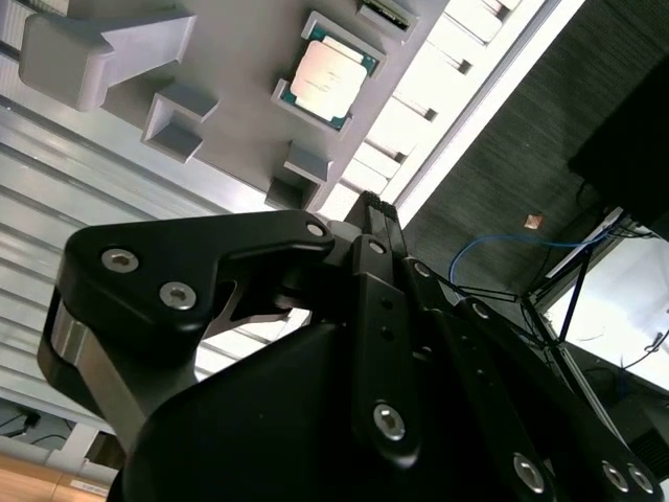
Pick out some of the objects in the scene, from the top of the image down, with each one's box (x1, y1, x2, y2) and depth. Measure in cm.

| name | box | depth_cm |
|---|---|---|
| gray plastic bracket | [357, 0, 419, 44] | 25.6 |
| gray plastic bracket | [19, 9, 197, 111] | 16.1 |
| gray plastic bracket | [301, 12, 387, 77] | 26.3 |
| gray plastic bracket | [272, 78, 353, 135] | 28.4 |
| gray plastic bracket | [141, 83, 218, 163] | 30.7 |
| gray plastic bracket | [266, 142, 332, 209] | 33.7 |
| small brown square | [524, 214, 543, 230] | 132.1 |

